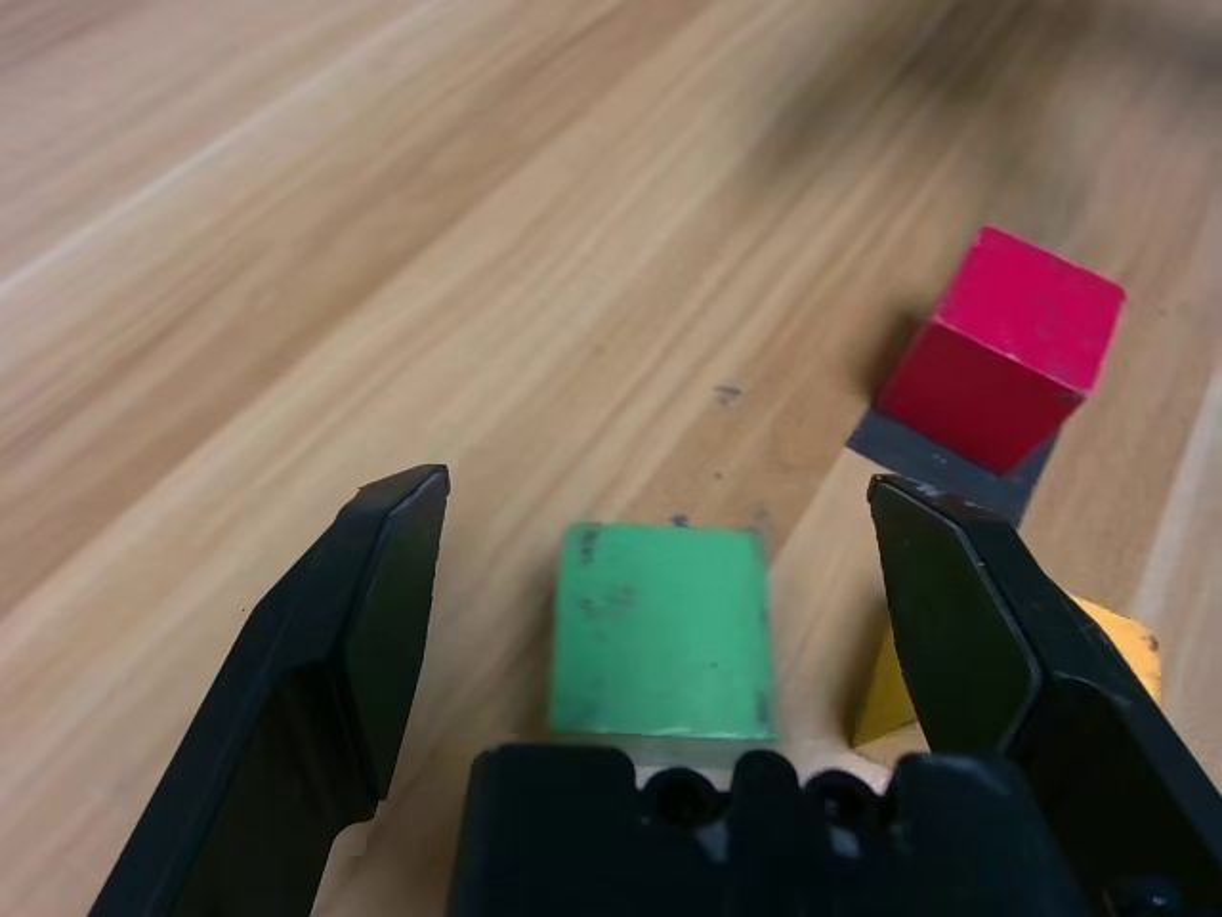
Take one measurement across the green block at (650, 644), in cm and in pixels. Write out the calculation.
Actual size ≈ 3.9 cm
Opposite edges: (553, 638), (772, 652)
Size in the image = √((772 - 553)² + (652 - 638)²) = 219 px
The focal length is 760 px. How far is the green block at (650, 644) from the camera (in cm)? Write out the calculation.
Distance = focal length · actual size / size in the image = 760 · 3.9 / 219 = 13.5 cm
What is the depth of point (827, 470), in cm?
19.9
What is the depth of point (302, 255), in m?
0.227
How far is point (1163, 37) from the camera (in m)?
0.307
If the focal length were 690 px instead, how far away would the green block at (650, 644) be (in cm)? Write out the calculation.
Distance = focal length · actual size / size in the image = 690 · 3.9 / 219 = 12.3 cm
